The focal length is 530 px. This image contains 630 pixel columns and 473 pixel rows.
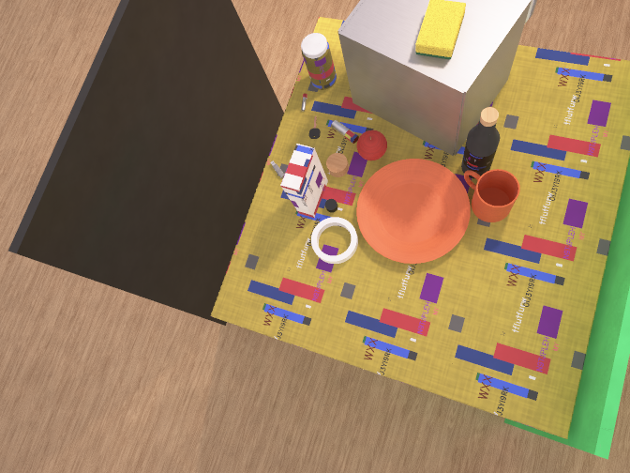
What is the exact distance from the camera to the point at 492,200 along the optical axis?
1153 mm

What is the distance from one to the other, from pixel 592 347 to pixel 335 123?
708 millimetres

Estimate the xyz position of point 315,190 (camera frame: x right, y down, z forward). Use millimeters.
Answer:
(1, -101, 1158)

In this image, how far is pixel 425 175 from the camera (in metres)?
1.187

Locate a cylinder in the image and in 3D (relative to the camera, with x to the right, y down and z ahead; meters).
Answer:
(337, 164), at (0.052, -0.163, 1.210)

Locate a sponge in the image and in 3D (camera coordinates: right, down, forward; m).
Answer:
(440, 28), at (0.221, -0.367, 0.956)

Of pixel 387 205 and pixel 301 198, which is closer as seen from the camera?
pixel 301 198

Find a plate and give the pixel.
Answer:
(413, 210)

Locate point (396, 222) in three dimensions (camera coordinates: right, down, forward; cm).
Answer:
(17.7, -3.0, 117.7)

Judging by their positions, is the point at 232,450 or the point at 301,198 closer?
the point at 301,198

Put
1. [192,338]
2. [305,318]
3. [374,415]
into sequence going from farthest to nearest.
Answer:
[192,338] > [374,415] > [305,318]

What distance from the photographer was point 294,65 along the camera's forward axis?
227.6 cm

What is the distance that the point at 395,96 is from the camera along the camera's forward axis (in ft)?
3.659

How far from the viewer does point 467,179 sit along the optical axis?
1.138m

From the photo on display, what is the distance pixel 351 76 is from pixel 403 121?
0.507ft

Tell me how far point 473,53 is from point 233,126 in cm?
86.2

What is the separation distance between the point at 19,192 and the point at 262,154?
1.244m

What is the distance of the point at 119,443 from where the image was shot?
196.3 cm

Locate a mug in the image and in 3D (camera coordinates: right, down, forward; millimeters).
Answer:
(493, 193), at (379, -91, 1157)

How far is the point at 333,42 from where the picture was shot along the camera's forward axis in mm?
1335

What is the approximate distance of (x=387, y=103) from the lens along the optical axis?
1.168 meters
